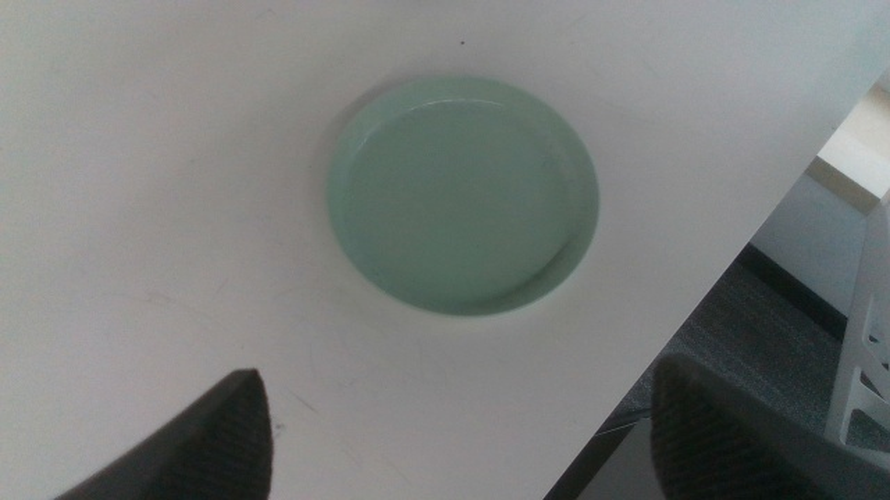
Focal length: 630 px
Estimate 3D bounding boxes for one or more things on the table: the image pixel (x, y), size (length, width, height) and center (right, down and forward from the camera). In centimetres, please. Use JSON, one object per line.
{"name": "green plate", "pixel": [460, 196], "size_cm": [18.9, 18.1, 1.8], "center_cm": [1.3, -4.6, 44.6]}

